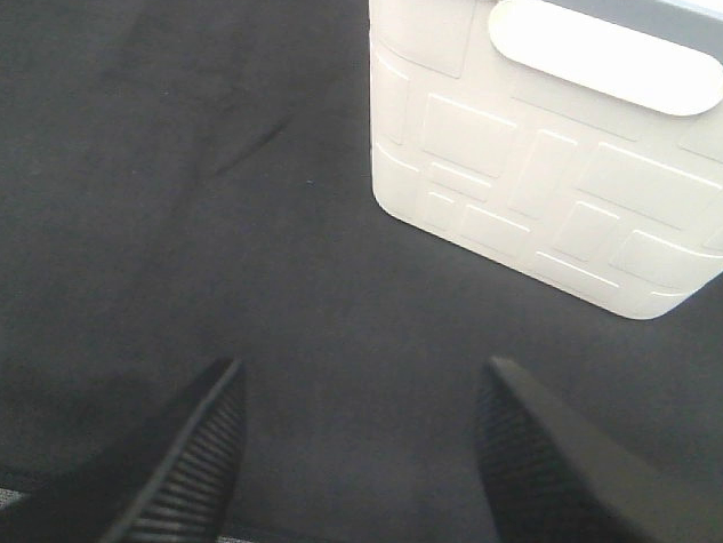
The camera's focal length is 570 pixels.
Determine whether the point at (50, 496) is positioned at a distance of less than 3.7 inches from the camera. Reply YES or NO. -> YES
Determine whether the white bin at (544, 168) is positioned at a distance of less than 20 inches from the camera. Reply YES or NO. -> YES
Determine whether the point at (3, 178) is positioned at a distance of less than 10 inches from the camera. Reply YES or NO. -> NO
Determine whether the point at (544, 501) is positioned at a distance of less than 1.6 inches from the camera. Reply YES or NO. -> NO
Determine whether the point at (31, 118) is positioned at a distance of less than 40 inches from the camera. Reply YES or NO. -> YES
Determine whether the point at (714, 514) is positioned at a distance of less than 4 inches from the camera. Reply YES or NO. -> YES
